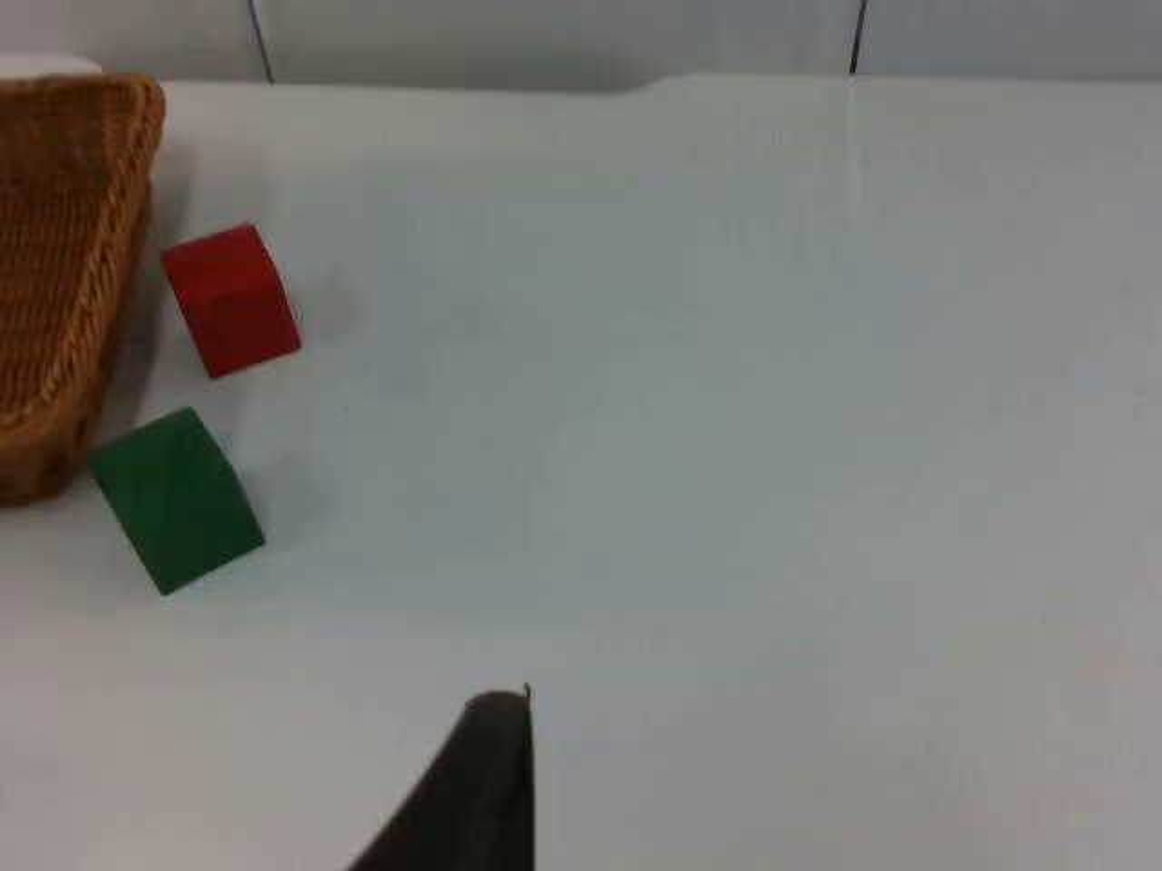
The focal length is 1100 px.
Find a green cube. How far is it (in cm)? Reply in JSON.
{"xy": [171, 489], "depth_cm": 45.6}
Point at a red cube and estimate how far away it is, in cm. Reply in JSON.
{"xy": [224, 276], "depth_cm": 54.1}
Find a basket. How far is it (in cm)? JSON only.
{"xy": [78, 137], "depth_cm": 64.8}
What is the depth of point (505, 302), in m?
0.598
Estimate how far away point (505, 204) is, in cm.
65.4
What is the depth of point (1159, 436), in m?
0.519
